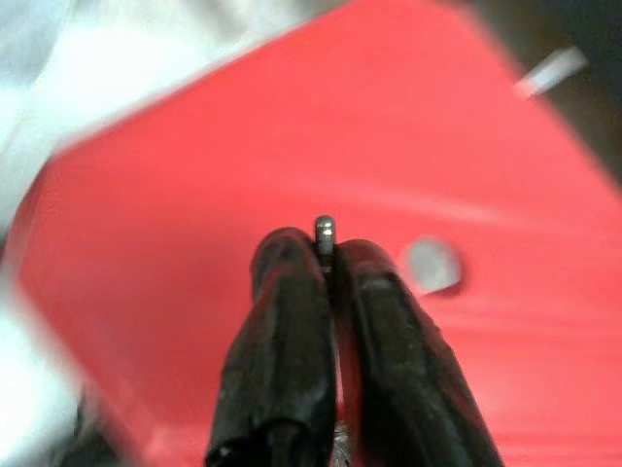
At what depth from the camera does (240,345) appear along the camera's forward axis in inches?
2.38

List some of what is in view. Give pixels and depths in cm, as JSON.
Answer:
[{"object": "keys", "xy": [325, 229], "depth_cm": 9.3}]

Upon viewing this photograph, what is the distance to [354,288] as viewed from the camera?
0.231ft

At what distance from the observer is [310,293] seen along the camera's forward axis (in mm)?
65

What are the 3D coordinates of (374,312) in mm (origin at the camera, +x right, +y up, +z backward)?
(12, -14, -64)

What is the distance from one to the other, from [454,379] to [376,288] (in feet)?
0.062

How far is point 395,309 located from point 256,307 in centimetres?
2.3

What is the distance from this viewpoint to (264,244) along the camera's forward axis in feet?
0.290

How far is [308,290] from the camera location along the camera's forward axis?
0.215ft

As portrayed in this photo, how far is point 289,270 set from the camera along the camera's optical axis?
0.070 metres

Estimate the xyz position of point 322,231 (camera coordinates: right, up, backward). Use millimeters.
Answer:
(4, -1, -93)

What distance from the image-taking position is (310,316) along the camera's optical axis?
6.0 centimetres

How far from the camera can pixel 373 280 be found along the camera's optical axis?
7.0 cm
